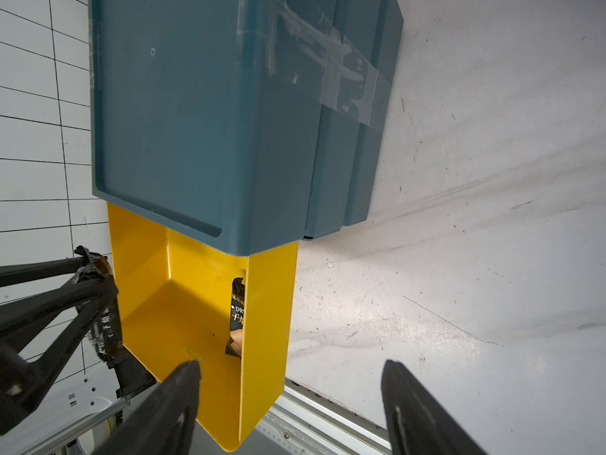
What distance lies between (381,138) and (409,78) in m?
0.064

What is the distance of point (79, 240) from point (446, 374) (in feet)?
2.669

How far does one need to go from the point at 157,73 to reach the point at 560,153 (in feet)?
1.047

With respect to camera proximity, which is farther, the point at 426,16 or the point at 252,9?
the point at 426,16

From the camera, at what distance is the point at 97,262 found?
0.161 metres

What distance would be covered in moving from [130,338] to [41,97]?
2.045 feet

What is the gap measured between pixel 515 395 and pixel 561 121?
23.8 cm

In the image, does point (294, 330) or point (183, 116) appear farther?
point (294, 330)

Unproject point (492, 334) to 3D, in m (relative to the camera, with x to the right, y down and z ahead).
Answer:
(0.188, 0.099, 0.270)

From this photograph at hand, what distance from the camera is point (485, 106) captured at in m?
0.255

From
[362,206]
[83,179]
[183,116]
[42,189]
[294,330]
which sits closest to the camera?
[183,116]

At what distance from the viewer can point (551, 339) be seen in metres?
0.247

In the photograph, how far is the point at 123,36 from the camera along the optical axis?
0.591 feet

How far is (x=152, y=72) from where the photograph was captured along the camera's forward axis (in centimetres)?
16.5

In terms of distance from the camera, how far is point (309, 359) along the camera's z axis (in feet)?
1.284

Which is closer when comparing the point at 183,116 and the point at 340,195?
the point at 183,116

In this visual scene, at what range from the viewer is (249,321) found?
0.165m

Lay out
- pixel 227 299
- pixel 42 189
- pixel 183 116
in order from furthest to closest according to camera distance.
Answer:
pixel 42 189
pixel 227 299
pixel 183 116

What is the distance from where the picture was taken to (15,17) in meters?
0.514

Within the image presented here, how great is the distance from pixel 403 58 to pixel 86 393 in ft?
2.134

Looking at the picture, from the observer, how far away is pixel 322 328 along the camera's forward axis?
375mm

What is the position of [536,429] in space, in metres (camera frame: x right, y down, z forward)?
(0.221, 0.179, 0.260)

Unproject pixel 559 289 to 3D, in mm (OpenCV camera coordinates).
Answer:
(225, 51, 241)
